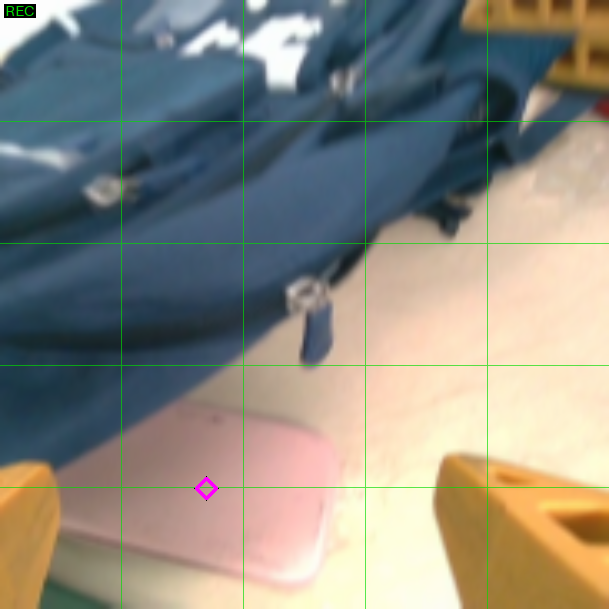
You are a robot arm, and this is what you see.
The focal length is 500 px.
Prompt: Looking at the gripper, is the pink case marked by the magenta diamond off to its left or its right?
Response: left

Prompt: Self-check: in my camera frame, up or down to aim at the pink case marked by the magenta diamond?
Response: down

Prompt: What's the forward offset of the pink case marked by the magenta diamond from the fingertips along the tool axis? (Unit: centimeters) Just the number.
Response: 11.2

